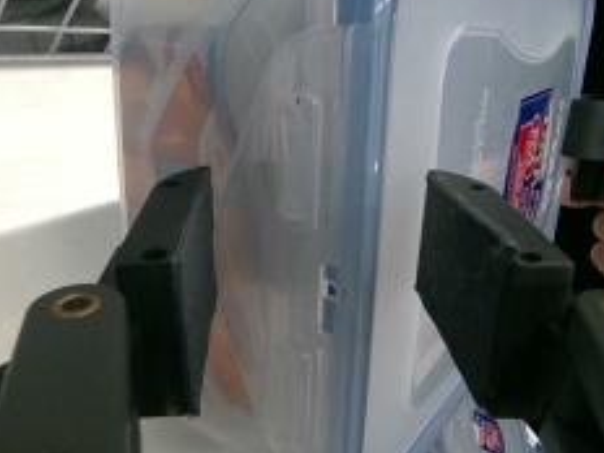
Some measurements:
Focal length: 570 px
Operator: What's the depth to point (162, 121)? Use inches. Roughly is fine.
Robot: 6in
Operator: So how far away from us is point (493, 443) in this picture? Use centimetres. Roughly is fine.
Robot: 49cm
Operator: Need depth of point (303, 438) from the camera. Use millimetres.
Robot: 137mm
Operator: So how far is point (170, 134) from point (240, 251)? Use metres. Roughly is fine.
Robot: 0.04m
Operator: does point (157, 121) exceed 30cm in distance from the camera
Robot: no
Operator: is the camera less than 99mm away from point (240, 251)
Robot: no
